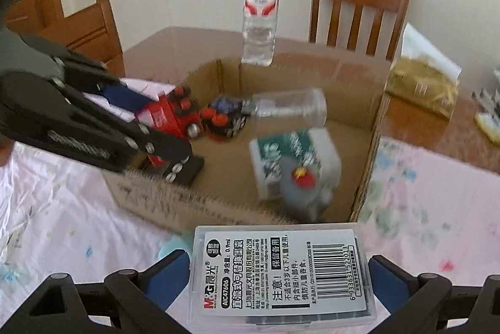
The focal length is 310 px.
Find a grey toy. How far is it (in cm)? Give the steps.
Location: (305, 196)
Endpoints: (279, 184), (331, 201)
Size in pixels = √((331 - 279)² + (201 - 184)²) = 55 px
Real size ≈ 4.5 cm
Distance = focal length × real size / size in pixels = 310 × 4.5 / 55 = 25.4 cm
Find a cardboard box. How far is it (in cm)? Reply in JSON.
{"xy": [363, 116], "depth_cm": 41.2}
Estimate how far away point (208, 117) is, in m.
0.375
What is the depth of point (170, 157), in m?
0.202
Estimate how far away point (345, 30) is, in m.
1.152
